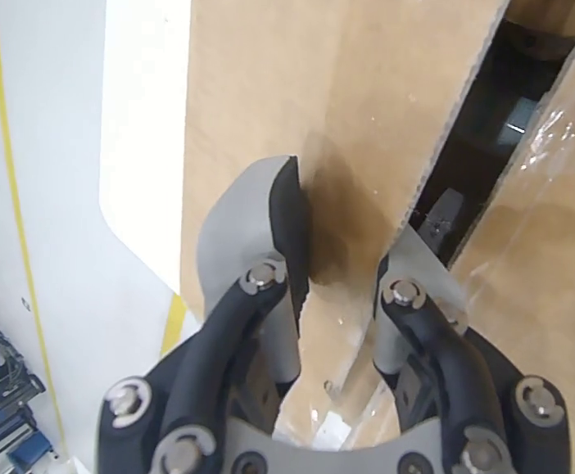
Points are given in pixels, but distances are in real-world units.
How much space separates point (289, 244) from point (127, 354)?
9.116 ft

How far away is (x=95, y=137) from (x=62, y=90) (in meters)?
0.248

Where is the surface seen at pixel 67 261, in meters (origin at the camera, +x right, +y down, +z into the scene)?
(-1.316, 0.143, 2.498)

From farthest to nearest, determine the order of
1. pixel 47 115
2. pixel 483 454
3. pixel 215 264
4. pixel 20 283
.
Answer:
pixel 20 283 > pixel 47 115 > pixel 215 264 > pixel 483 454

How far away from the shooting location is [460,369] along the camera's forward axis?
7.1 centimetres

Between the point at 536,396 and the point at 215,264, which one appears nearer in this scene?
the point at 536,396

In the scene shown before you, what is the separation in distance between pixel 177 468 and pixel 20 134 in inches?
100.71

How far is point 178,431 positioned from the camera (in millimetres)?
66

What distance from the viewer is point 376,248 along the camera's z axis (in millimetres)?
108

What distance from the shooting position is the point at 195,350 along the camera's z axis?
0.081 m

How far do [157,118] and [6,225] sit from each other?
2.962 m

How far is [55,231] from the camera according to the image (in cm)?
241.4

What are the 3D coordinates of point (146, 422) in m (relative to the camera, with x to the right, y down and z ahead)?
(-0.024, 0.032, 0.072)

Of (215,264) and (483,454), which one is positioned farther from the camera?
(215,264)

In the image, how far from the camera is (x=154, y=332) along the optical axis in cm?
222.7

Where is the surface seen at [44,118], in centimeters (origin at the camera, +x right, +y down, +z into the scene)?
(-115.4, -56.3, 190.7)

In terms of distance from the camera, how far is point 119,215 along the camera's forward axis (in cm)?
60.1

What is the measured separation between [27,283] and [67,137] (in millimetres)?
1764

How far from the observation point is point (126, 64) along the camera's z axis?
439 millimetres

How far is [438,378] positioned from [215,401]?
4.0 cm

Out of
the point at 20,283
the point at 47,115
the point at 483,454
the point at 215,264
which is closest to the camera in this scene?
the point at 483,454

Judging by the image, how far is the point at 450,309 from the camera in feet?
0.289
